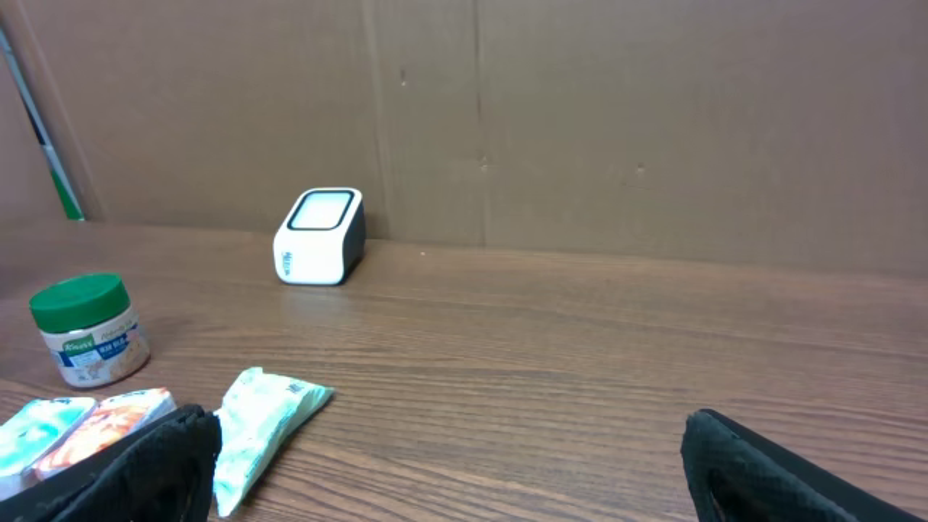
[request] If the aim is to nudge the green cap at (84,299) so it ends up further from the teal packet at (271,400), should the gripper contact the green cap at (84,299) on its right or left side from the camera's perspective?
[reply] right
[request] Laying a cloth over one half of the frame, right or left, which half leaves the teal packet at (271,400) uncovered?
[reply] right
